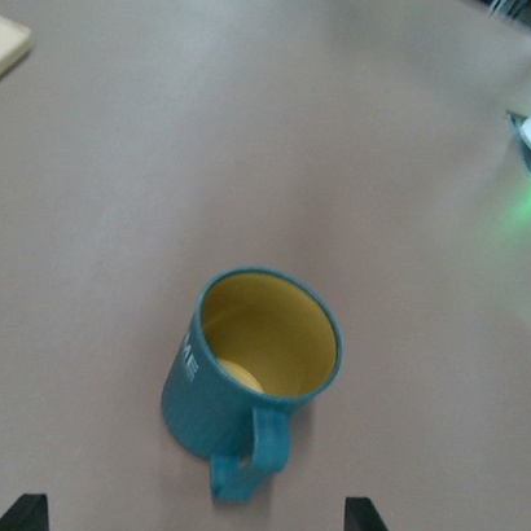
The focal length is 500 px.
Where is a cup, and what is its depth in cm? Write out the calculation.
Location: (260, 349)
Edges: (199, 456), (298, 281)
Apparent size = sqrt((298 - 199)**2 + (456 - 281)**2) = 201 px
Real size ~ 11.4 cm
Depth = focal length * real size / apparent size = 500 * 11.4 / 201 = 28.4 cm
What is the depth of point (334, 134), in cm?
60.0
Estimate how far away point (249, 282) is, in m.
0.277
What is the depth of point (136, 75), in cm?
53.2
